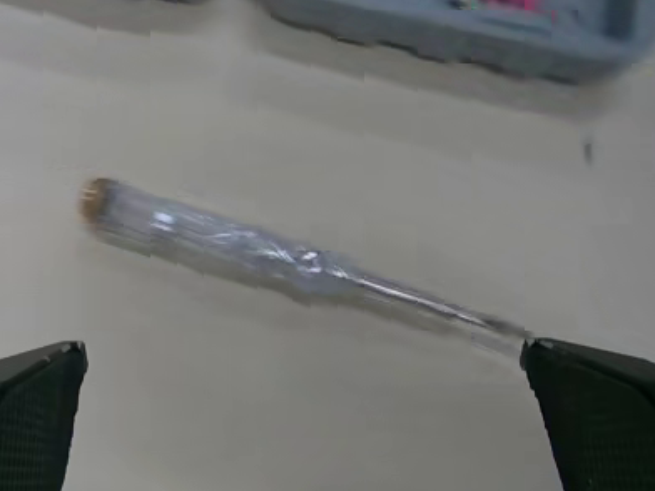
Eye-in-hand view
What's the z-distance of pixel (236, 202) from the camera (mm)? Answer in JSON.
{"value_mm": 183}
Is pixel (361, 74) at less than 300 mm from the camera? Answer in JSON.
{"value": true}
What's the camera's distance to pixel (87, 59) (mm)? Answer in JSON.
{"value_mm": 189}
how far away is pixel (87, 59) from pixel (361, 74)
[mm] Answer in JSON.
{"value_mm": 79}
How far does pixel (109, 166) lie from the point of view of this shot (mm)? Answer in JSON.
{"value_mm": 182}
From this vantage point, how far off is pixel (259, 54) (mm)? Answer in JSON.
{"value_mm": 195}
